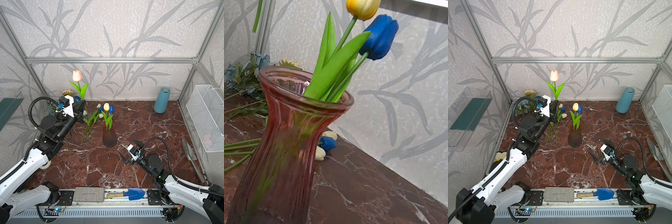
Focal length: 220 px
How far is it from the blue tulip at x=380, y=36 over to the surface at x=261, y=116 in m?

0.452 m

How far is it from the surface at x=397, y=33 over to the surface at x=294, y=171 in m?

0.515 m

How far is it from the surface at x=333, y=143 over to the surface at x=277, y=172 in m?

0.356 m

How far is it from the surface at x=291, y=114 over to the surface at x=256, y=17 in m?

0.752 m

